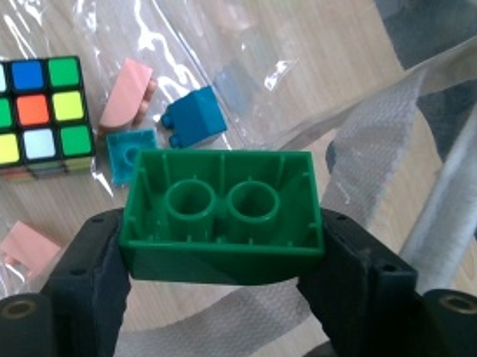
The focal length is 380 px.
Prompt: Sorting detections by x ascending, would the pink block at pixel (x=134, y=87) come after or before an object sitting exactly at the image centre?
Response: before

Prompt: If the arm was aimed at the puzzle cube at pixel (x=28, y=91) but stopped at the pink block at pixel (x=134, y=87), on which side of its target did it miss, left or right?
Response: right

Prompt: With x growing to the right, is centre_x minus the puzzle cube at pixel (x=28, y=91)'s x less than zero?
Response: no

